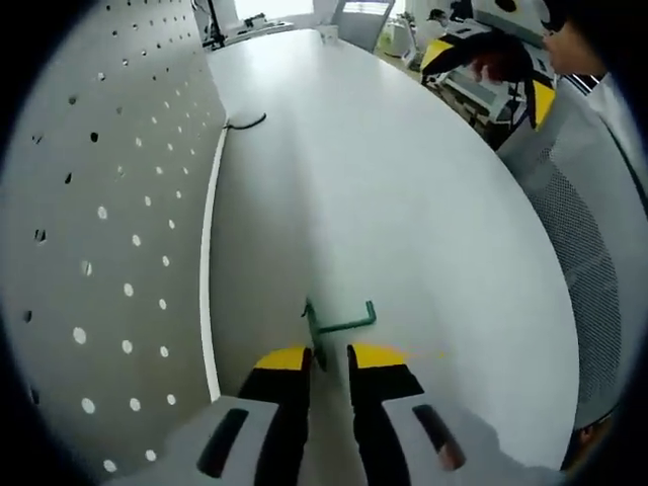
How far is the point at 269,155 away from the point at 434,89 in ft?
8.000

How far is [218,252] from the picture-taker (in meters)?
0.156

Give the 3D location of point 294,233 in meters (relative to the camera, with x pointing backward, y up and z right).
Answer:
(-0.160, 0.010, -0.024)

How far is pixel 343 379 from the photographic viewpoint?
11.4 cm

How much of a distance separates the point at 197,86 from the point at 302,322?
0.794ft

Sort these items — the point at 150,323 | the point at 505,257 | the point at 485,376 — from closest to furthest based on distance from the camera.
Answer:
the point at 150,323, the point at 485,376, the point at 505,257

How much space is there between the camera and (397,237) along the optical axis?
156 mm

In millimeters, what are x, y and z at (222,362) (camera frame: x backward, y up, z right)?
(-118, -79, -71)

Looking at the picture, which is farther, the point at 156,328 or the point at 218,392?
the point at 218,392

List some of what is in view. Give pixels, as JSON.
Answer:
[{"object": "small green wire hook", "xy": [341, 324]}, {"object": "mesh chair", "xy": [577, 233]}, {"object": "pegboard", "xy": [111, 203]}, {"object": "black cable", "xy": [242, 128]}]

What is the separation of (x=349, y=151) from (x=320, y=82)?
21.9 cm

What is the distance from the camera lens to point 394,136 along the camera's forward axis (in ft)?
0.698

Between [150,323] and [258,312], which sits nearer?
[150,323]

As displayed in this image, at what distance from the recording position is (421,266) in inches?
5.70

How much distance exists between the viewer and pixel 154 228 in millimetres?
91

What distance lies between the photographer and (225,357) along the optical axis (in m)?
0.120

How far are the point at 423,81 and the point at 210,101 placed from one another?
2.572 m

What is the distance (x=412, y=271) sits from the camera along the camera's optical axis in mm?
143
